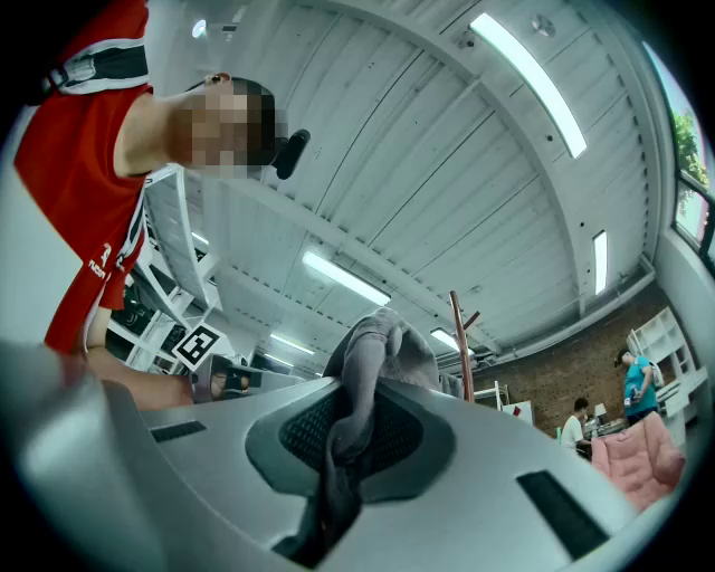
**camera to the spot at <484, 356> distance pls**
Roughly 2.96m.

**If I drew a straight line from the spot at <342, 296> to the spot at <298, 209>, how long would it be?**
Roughly 1.53m.

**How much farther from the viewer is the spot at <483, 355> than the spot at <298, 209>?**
Roughly 1.26m.

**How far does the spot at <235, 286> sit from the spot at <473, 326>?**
Roughly 4.74m.

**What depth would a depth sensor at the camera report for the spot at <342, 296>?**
Roughly 2.78m.

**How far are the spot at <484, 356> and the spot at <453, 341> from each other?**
Roughly 1.34m.

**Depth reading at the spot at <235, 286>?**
Roughly 3.15m.

